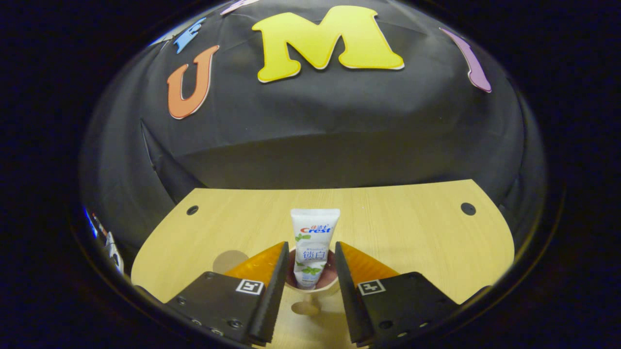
> Give the depth of the point at (x=316, y=191) relative to the camera.
46.6 cm
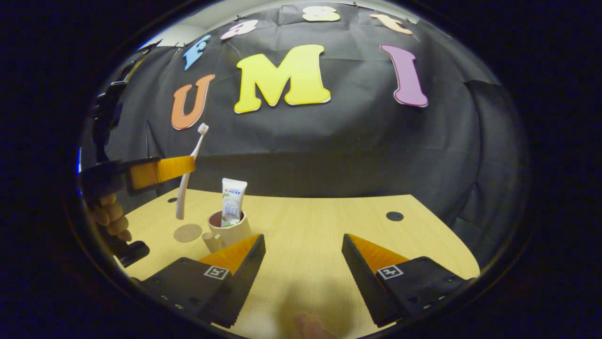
> Give the depth of the beige cup seen at (x=230, y=231) relative to the camera.
22.1 cm
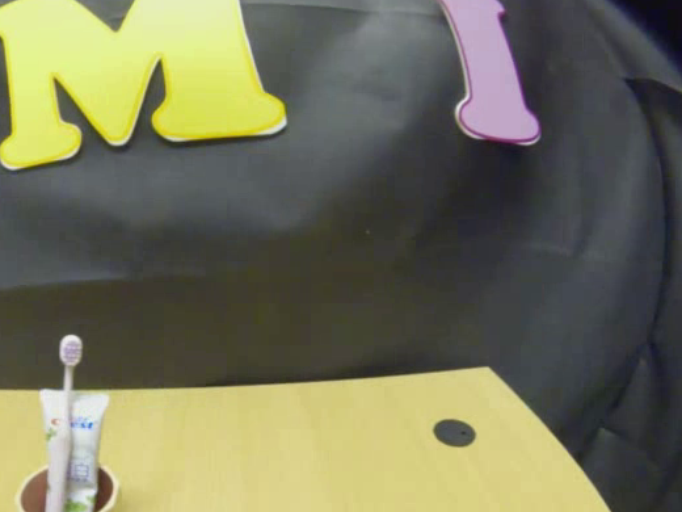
> Give the depth of the desktop seen at (x=300, y=453) relative to the camera.
41.3 cm
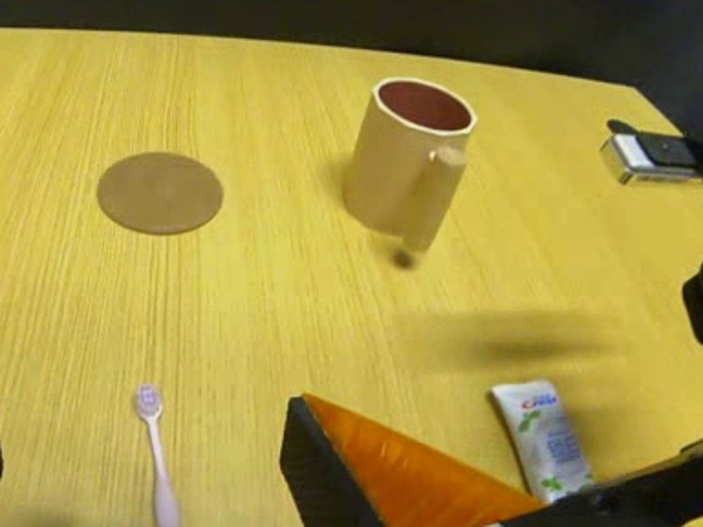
> Give the depth of the point at (x=350, y=118) relative to the camera.
50.3 cm
